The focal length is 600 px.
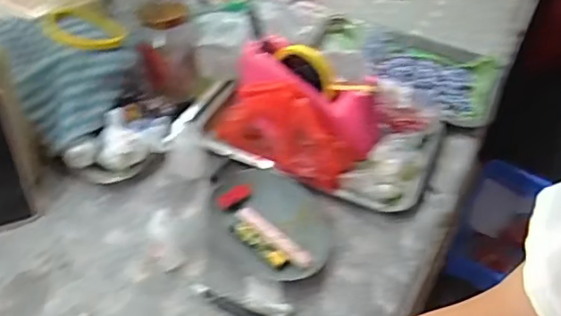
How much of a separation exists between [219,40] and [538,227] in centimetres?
55.5

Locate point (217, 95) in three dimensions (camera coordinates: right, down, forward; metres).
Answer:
(-0.090, -0.089, 0.855)

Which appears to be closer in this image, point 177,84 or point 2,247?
point 2,247

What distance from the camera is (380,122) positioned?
798 millimetres

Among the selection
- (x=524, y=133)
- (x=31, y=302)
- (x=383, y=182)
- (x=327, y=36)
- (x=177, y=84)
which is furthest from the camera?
(x=524, y=133)

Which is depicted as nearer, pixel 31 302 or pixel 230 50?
pixel 31 302

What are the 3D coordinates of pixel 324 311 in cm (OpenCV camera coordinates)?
(4.7, 16.3, 63.0)

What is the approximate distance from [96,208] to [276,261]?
0.227 meters

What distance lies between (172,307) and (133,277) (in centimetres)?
5.9

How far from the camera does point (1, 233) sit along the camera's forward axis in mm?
679

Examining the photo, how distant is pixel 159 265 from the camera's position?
2.150ft

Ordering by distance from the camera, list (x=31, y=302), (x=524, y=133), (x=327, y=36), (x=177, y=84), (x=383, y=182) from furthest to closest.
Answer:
(x=524, y=133), (x=327, y=36), (x=177, y=84), (x=383, y=182), (x=31, y=302)

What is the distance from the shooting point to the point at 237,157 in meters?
0.776

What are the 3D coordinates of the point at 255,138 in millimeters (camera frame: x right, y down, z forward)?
(-33, -25, 782)

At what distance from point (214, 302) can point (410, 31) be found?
61.3 centimetres

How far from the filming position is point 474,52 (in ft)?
3.260

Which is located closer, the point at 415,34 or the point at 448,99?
the point at 448,99

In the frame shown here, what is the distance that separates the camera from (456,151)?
31.53 inches

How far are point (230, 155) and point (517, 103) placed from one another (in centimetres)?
90.1

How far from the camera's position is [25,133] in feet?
2.240

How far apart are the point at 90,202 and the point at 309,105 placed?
28.8 centimetres

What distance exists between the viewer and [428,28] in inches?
40.87

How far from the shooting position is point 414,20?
1.056m
